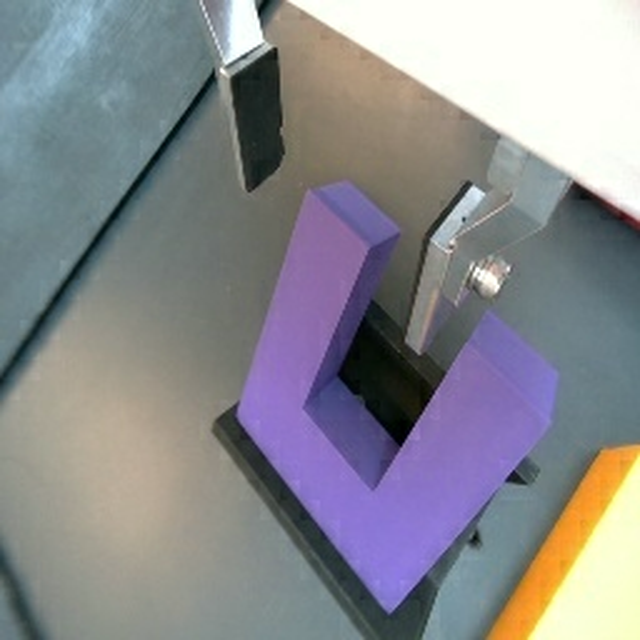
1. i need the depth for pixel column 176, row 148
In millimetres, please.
279
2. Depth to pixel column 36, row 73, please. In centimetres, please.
24.0
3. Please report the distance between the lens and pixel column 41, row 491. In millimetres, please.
248
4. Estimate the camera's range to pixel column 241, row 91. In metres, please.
0.131
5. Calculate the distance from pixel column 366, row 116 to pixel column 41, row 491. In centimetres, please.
27.8
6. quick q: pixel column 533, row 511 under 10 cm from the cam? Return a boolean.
False
